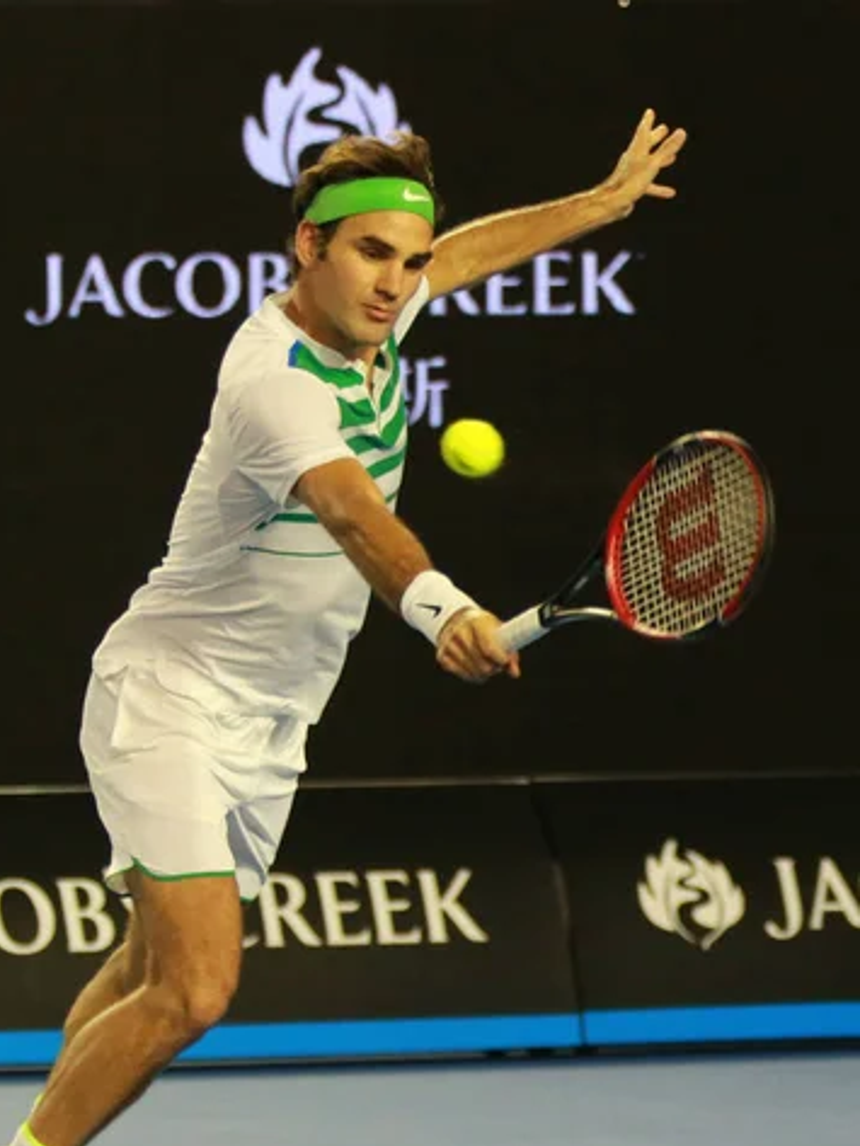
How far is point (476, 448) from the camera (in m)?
10.391
